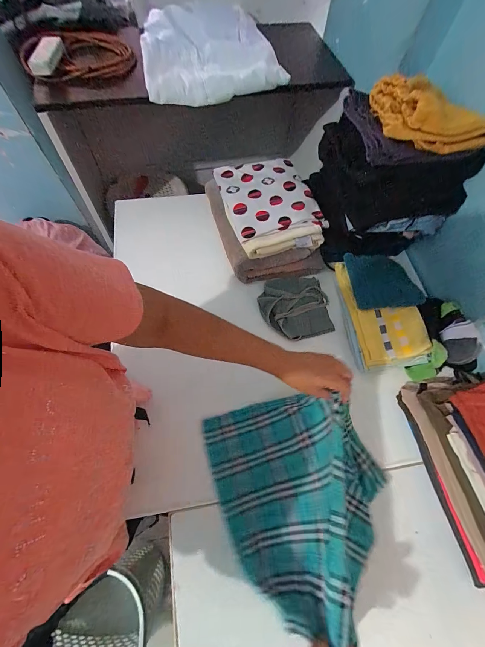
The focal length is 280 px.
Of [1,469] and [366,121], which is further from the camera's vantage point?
[366,121]

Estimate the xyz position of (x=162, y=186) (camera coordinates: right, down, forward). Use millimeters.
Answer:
(-308, -528, 1090)

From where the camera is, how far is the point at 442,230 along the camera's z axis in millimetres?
680

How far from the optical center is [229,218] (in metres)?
0.67

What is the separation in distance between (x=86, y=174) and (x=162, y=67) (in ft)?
1.87

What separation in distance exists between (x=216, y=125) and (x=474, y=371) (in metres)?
0.88

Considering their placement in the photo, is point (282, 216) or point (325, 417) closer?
point (325, 417)

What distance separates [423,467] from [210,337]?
1.696 feet

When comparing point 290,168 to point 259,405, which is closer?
point 259,405

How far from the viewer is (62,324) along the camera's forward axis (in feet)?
0.84

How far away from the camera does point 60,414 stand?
256mm

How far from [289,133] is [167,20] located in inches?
17.64

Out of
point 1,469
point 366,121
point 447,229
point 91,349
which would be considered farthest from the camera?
point 447,229

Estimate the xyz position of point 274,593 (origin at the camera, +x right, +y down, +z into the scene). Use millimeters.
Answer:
(52, 440, 459)

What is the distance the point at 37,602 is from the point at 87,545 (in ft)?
0.22

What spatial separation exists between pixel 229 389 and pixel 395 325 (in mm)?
402

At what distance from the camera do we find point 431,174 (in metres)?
0.54

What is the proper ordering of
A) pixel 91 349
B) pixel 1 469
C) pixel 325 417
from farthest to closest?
pixel 325 417 → pixel 91 349 → pixel 1 469

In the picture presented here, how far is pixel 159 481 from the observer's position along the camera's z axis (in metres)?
0.52

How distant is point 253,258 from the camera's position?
2.181 feet

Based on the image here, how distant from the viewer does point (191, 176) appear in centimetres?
120.6

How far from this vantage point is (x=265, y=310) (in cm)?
67.5

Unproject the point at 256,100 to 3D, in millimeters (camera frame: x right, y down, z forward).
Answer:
(36, -557, 704)
